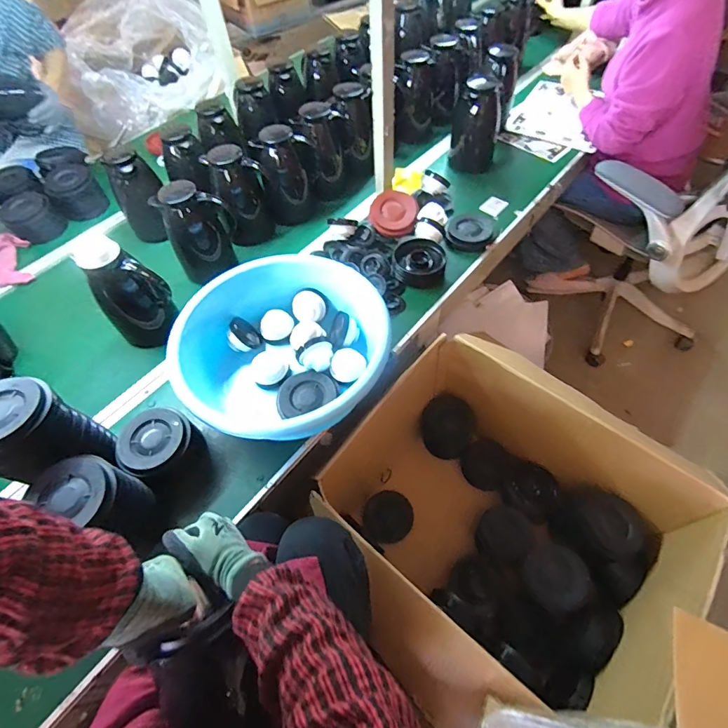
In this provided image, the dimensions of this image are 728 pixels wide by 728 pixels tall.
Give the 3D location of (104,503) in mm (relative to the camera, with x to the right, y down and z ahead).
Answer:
(-338, 182, 536)

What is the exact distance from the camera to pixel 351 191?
46.95 inches

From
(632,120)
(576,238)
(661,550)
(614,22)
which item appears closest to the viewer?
(661,550)

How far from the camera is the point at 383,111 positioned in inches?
35.17

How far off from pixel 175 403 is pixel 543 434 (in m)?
0.880

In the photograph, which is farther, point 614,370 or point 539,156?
point 614,370

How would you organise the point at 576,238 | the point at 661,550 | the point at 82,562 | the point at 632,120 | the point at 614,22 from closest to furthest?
the point at 82,562, the point at 661,550, the point at 632,120, the point at 614,22, the point at 576,238

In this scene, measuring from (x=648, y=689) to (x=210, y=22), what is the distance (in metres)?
1.635

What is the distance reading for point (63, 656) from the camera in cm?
30.5

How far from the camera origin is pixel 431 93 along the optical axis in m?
1.177

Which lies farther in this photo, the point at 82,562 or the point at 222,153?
the point at 222,153

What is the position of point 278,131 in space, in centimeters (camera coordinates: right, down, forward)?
(-20.6, -56.2, 99.4)

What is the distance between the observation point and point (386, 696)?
1.148ft

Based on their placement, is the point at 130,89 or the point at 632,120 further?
the point at 130,89

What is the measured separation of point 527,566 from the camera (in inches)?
37.09

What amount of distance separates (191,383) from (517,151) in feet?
3.465

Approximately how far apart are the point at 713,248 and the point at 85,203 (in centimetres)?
180.8

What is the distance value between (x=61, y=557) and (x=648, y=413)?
2.033m

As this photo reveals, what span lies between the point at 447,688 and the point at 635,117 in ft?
4.290

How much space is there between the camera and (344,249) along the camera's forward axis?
986 mm

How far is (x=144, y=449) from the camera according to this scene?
0.681 meters

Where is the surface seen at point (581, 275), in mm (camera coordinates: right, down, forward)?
(900, -368, 1704)

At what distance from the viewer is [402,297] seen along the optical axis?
951 millimetres
